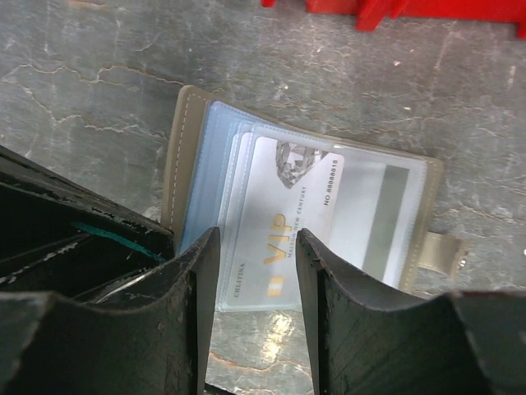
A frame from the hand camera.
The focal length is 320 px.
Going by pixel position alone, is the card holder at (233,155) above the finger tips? Yes.
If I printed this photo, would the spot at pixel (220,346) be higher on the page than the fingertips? No.
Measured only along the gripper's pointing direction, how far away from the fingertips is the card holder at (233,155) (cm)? 2.5 cm.
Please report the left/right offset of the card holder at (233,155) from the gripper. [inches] Left by 0.4 in.
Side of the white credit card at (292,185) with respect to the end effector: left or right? Right.
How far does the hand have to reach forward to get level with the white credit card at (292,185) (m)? 0.024 m.
